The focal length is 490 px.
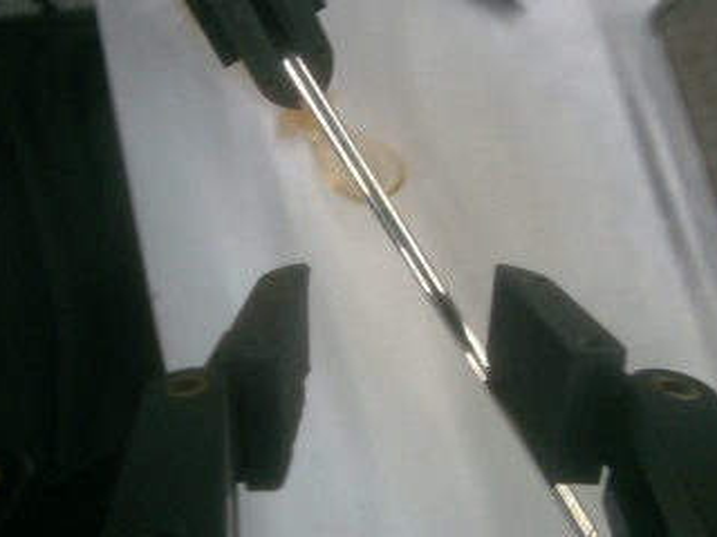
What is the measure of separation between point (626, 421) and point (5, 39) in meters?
0.381

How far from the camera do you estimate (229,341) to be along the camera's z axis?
3.00 inches

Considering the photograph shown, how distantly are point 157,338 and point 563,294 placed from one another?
0.538 feet

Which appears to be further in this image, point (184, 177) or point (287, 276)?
point (184, 177)

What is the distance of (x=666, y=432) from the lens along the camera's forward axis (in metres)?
0.058

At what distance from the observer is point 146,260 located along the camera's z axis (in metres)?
0.199

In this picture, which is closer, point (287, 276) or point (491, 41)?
point (287, 276)

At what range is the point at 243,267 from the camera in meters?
0.201

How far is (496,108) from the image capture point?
0.712 ft

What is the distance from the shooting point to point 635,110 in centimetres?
22.0

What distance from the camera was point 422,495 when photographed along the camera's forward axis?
192mm

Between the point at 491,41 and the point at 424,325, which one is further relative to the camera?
the point at 491,41

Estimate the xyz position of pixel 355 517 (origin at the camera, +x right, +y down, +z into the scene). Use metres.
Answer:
(-0.001, 0.097, 0.189)

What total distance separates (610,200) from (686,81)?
0.062m

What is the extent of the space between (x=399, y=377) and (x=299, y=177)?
0.306ft

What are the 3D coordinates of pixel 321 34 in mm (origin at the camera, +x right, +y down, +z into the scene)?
(-10, -65, 135)

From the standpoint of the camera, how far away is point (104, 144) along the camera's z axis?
10.13 inches

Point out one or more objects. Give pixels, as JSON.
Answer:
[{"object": "rod", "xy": [386, 218]}, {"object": "rubber band", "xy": [388, 159]}]
